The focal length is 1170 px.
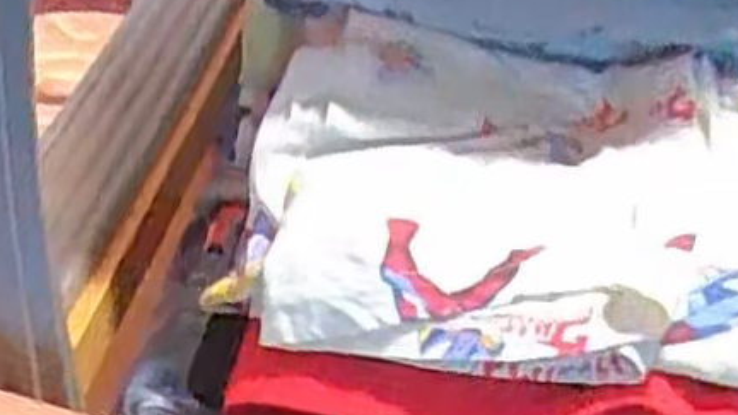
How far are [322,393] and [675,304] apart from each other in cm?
12.8

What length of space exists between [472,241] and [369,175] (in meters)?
0.052

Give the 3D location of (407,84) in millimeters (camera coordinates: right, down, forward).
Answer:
(16, -52, 496)

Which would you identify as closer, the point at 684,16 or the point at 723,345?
the point at 723,345

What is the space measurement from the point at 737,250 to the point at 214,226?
0.280 meters

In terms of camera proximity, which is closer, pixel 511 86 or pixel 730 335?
pixel 730 335

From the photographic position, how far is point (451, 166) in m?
0.462

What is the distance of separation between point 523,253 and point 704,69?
0.146m

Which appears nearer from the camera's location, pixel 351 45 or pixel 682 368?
pixel 682 368

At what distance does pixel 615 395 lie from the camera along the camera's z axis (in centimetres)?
39.8

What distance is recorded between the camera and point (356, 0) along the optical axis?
532 mm

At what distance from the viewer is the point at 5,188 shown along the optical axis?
1.042ft

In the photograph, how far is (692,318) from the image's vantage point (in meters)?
0.406

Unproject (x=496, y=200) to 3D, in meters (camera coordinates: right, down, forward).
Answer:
(0.048, -0.002, 0.444)

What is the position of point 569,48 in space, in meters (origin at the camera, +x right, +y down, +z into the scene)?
(0.089, -0.070, 0.524)

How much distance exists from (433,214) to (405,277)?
2.9cm

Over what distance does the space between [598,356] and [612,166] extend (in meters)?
0.084

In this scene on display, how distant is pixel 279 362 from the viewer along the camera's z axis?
43.0 centimetres

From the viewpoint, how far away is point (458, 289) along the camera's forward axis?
425 millimetres

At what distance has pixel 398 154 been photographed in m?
0.466

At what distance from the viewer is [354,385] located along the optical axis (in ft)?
1.380
